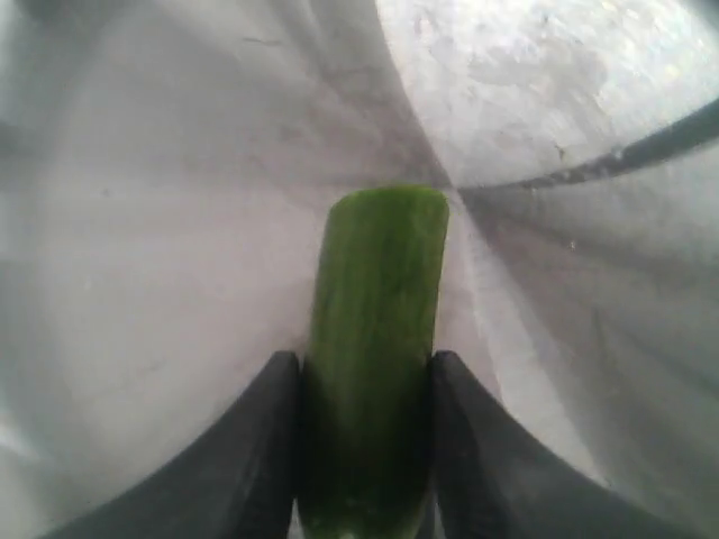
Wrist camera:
Q: Report the depth value at the spot at pixel (343, 450). I need it in inches. Round it. Leave out the unit.
A: 4
Q: Report the depth value at the short green vegetable @ (376, 292). I need it in inches. Round it. Leave out the unit.
A: 4
Q: Report the depth value at the spot at pixel (123, 116). I need it in inches. Round it. Leave out the unit.
A: 6
Q: Report the depth value at the spot at pixel (60, 299). I need it in inches. Round it. Leave out the unit.
A: 5
Q: Report the depth value at the spot at pixel (336, 97). I need it in inches. Round it. Leave out the unit.
A: 6
